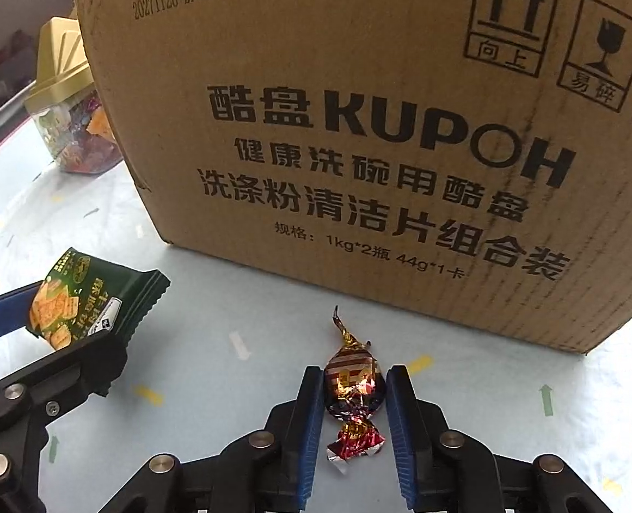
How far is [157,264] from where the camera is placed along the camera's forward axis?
0.174m

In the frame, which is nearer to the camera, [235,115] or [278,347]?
[235,115]

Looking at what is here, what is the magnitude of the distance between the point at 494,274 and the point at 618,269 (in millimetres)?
44

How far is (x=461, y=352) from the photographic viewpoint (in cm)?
12.7

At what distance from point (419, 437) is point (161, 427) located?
0.104 m

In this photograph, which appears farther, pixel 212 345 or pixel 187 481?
pixel 212 345

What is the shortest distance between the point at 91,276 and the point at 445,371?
0.502ft

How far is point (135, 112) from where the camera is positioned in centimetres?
10.7

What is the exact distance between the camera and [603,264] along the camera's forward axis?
0.076 metres

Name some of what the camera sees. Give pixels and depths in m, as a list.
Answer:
- foil-wrapped candy (353,384): 0.104 m

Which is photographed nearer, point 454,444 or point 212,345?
point 454,444

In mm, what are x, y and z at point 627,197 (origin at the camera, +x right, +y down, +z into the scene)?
(79, -18, 58)

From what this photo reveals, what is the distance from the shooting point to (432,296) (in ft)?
0.404

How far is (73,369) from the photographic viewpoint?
0.270 ft

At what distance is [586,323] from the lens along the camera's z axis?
9.7 centimetres

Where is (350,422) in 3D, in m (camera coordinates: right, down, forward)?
(0.011, 0.055, 0.101)

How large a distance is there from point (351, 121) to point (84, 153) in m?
0.281

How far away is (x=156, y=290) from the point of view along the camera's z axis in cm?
11.8
